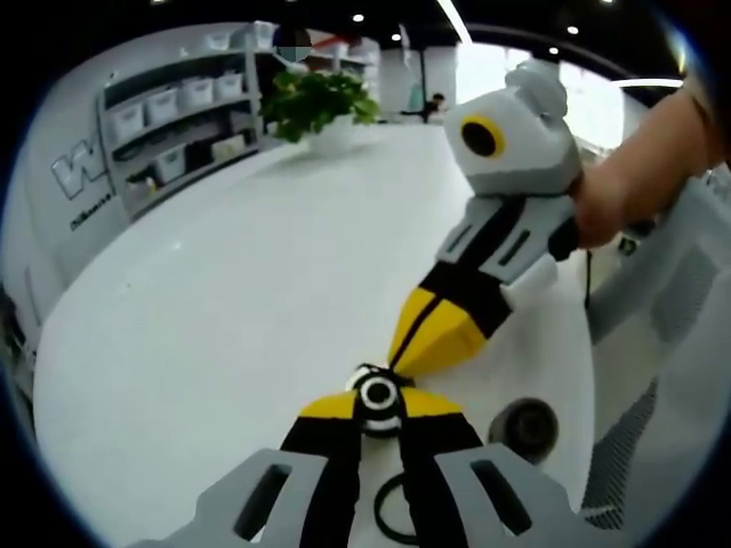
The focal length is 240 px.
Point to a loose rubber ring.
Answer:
(387,509)

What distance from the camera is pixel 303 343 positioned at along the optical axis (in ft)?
0.572

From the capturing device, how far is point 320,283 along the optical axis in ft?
0.735

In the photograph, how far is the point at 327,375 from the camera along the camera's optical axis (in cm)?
15.3

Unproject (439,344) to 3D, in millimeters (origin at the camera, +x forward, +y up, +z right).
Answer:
(108, -29, 30)

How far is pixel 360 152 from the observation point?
67.9cm

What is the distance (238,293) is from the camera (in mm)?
221

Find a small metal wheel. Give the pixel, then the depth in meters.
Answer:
(377, 394), 0.124 meters

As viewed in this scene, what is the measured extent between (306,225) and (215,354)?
8.22 inches

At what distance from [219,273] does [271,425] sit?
20.1 centimetres

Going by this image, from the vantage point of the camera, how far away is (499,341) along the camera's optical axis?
161 mm

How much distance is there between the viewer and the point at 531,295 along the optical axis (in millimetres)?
96

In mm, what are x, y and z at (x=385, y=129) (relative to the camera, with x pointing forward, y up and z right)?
(1192, 863, 67)

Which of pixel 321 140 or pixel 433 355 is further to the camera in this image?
pixel 321 140

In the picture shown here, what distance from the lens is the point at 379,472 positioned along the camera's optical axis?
4.06 inches

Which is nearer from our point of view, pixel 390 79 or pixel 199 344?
pixel 199 344

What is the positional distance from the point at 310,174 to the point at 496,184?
1.627ft

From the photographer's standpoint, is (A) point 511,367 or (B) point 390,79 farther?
(B) point 390,79

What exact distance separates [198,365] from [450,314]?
0.197 metres
